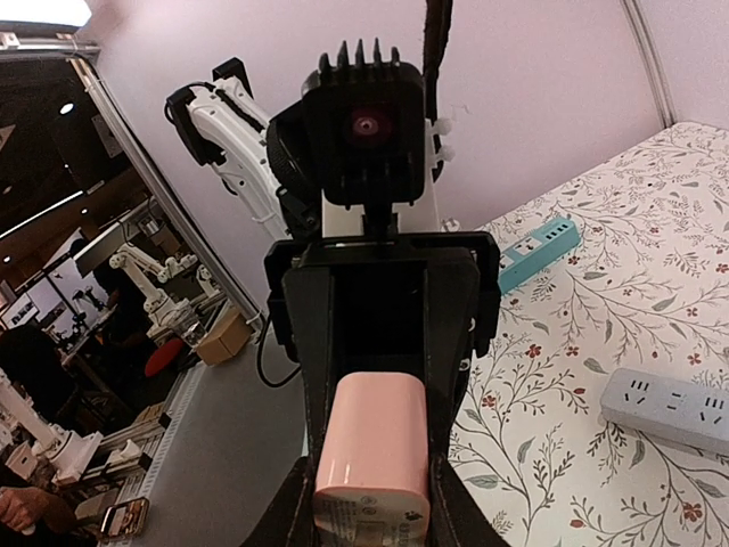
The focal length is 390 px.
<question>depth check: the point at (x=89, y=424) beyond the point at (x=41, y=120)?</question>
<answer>no</answer>
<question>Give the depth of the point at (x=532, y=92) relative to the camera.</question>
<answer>approx. 64 cm</answer>
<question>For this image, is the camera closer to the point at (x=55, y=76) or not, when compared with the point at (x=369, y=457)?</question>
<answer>no</answer>
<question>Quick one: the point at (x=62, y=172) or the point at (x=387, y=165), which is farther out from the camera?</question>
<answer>the point at (x=62, y=172)</answer>
